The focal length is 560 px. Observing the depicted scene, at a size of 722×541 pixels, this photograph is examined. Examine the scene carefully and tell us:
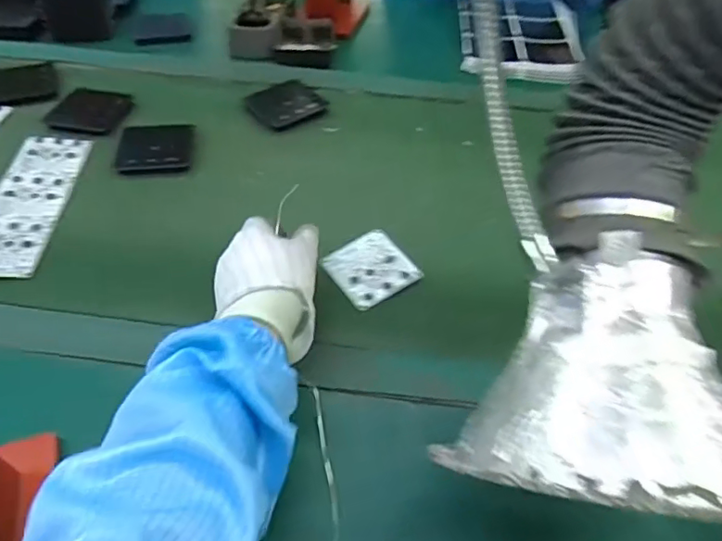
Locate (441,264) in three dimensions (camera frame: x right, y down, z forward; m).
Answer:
(0.074, -0.006, 0.509)

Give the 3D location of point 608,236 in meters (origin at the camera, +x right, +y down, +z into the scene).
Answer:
(0.119, -0.016, 0.264)

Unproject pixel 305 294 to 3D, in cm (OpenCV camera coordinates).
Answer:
(-3.9, 1.7, 39.5)

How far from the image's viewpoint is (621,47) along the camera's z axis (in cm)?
28.1

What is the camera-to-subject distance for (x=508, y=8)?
948 millimetres

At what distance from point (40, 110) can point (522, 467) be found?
2.374ft

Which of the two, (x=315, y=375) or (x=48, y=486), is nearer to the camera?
(x=48, y=486)

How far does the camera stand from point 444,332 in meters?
0.502

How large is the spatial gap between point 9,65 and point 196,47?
249 mm

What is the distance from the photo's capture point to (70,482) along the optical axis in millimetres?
265

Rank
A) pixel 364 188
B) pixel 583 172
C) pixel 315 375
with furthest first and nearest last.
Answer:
pixel 364 188 → pixel 315 375 → pixel 583 172

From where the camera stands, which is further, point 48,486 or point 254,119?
point 254,119

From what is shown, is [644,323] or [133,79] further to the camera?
[133,79]

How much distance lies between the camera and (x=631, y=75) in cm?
27.8

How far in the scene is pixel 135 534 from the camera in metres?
0.239

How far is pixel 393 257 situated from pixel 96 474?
0.320 metres

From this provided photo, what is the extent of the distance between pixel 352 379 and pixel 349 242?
13.1 cm

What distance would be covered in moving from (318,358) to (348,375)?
3.2cm

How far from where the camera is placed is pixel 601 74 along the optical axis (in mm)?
289

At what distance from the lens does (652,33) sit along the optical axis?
0.874 ft

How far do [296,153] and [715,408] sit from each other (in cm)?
49.9

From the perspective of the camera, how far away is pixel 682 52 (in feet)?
0.850

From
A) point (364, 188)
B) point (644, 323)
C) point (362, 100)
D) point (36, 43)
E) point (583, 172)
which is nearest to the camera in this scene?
point (644, 323)
